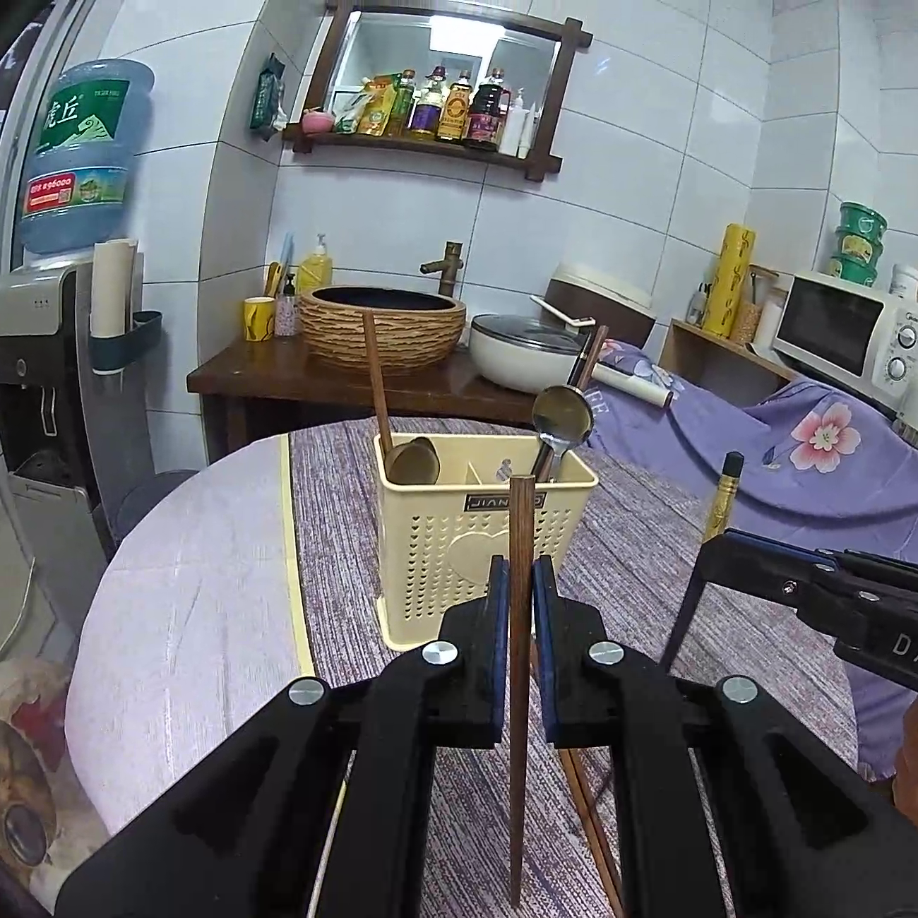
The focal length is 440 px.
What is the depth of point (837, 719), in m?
0.276
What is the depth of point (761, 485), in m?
0.763
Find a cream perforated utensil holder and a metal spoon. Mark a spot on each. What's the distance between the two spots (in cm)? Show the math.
Cream perforated utensil holder: pixel (441, 534), depth: about 26.2 cm
Metal spoon: pixel (563, 416), depth: about 31.2 cm
Difference in the image plane: about 11.0 cm
Depth difference = 31.2 - 26.2 = 5.0 cm
Straight-line distance = sqrt(difference in the image plane^2 + depth difference^2) = sqrt(11.0^2 + 5.0^2) = 12.1 cm
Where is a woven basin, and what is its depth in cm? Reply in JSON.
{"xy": [418, 326], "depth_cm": 80.5}
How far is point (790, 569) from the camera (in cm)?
12.1
